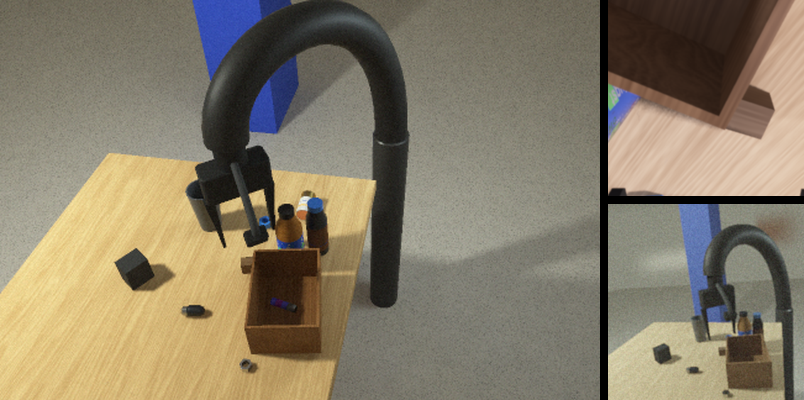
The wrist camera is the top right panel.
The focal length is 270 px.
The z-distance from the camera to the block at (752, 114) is 15.7 centimetres.
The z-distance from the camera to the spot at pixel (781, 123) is 18.7 centimetres.
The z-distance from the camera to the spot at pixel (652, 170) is 21.5 centimetres.
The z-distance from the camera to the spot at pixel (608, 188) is 22.7 centimetres.
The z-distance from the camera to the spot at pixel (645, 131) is 20.0 centimetres.
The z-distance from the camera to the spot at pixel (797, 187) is 21.1 centimetres.
